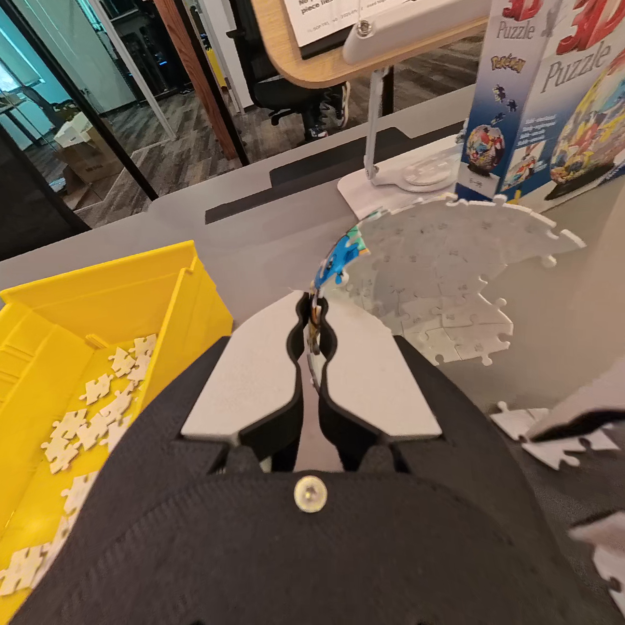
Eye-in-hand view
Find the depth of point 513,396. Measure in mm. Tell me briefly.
Looking through the camera, point 513,396 is about 190 mm away.
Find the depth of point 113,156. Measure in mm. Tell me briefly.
Looking through the camera, point 113,156 is about 2997 mm away.
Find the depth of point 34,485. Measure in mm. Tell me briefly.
Looking through the camera, point 34,485 is about 237 mm away.
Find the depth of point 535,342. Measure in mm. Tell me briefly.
Looking through the camera, point 535,342 is about 209 mm away.
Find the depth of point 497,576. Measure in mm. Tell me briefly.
Looking through the camera, point 497,576 is about 40 mm away.
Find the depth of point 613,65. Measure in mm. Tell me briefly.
Looking through the camera, point 613,65 is about 190 mm away.
